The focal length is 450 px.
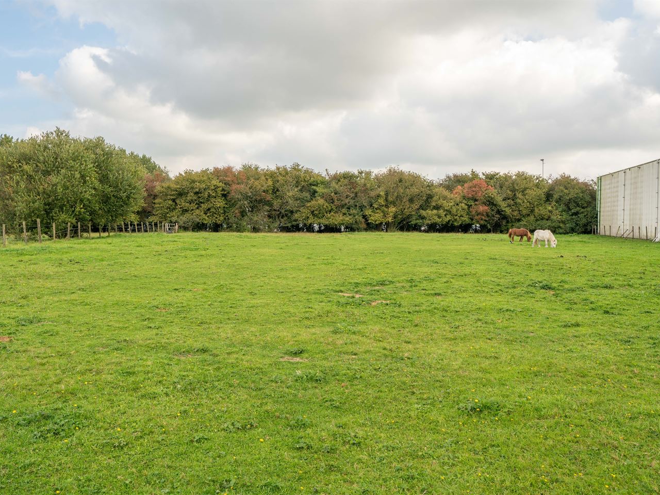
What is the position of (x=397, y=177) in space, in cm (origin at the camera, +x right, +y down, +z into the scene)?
(1068, -1108, 7078)

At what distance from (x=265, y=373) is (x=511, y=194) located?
6848 cm

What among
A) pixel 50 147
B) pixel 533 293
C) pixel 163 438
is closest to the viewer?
pixel 163 438

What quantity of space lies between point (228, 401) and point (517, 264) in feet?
62.9

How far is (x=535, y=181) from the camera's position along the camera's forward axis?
70827 mm

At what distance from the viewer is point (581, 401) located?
7.58 metres

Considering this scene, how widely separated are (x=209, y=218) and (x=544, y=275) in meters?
56.3

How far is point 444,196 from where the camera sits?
6978cm

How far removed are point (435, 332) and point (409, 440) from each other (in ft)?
19.0

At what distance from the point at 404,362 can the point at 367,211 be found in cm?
5988

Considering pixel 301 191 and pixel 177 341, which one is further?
pixel 301 191

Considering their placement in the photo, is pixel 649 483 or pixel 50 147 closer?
pixel 649 483

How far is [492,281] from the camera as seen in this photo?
1869 centimetres

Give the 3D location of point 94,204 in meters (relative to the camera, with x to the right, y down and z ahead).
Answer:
(-22.84, -4.13, 43.93)

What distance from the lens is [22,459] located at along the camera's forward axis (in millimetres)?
5924

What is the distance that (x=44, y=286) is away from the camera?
695 inches

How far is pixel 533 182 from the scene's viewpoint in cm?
6996

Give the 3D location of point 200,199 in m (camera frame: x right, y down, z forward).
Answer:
(-19.84, -7.30, 69.12)

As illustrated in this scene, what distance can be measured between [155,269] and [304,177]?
51.2 meters

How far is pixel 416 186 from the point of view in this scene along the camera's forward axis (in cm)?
7025

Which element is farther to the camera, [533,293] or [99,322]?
[533,293]

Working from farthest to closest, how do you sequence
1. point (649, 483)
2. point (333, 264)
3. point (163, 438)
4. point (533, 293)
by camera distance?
point (333, 264) > point (533, 293) > point (163, 438) > point (649, 483)

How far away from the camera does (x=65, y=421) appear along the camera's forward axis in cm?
684
